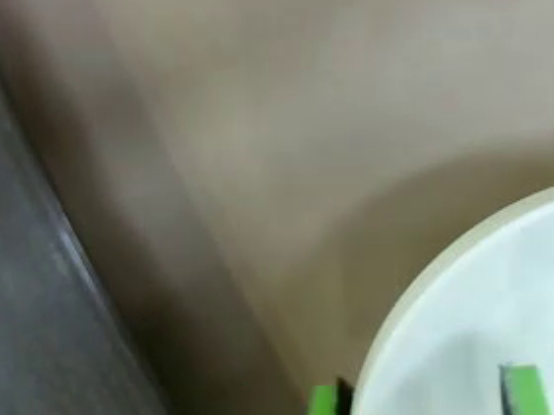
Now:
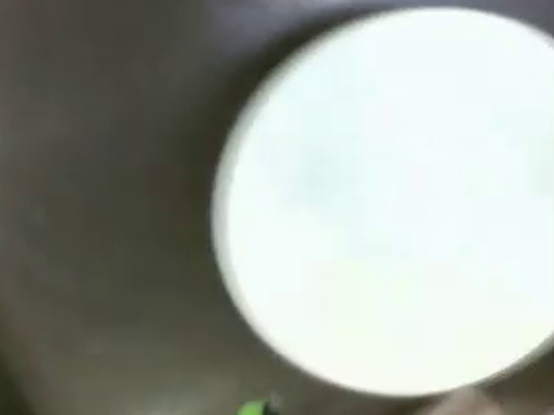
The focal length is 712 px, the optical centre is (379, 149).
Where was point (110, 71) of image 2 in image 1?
out of view
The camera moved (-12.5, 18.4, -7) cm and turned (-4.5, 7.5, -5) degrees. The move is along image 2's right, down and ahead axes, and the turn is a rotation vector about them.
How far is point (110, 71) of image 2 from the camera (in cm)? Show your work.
Same point in image 1: out of view, so can't triangulate
Depth by eye ~ 21.3 cm
